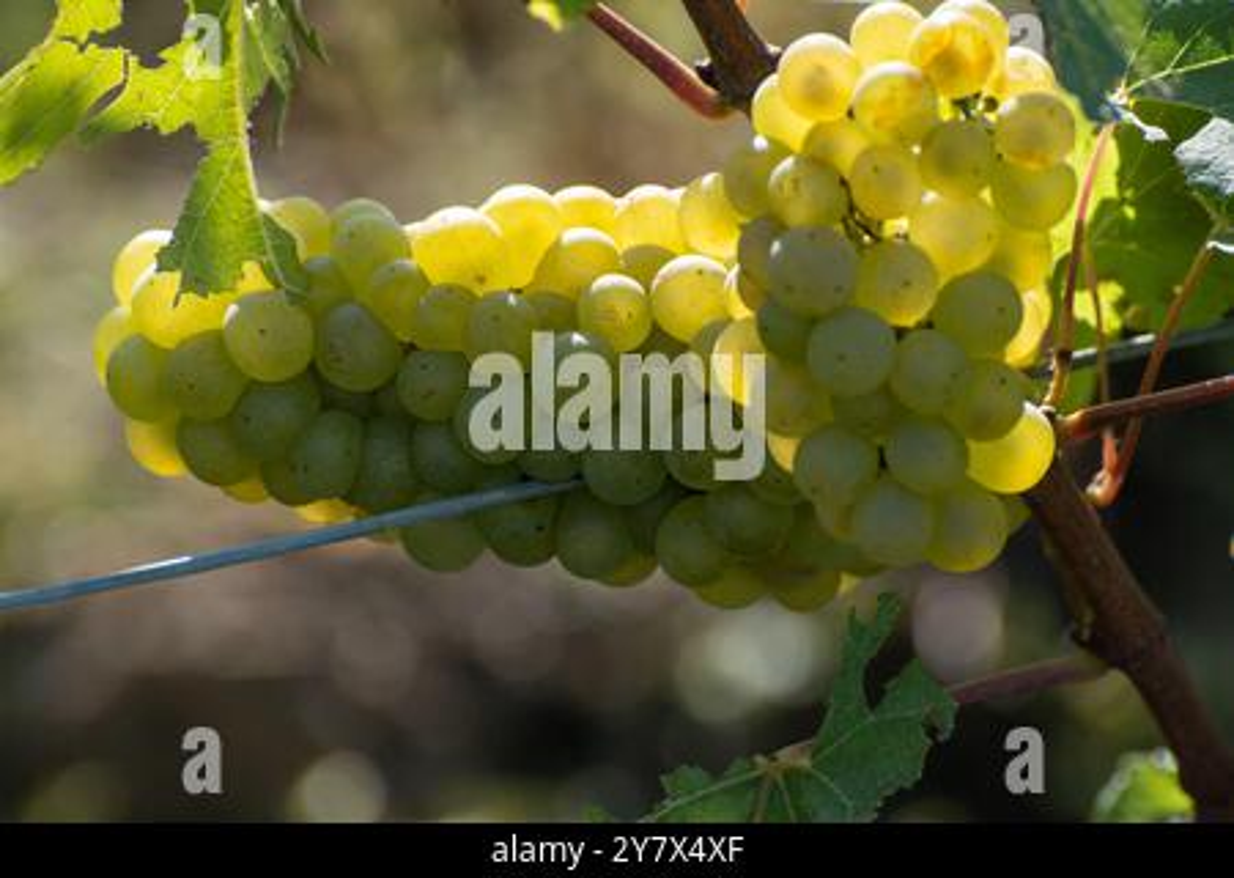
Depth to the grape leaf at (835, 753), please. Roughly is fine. 0.47 m
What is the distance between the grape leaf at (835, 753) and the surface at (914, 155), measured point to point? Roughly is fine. 0.11 m
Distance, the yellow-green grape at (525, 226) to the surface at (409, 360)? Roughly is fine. 0.03 m
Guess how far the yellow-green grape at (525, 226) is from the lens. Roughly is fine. 0.46 m
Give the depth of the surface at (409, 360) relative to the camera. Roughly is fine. 0.46 m
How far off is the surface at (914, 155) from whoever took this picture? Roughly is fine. 0.42 m
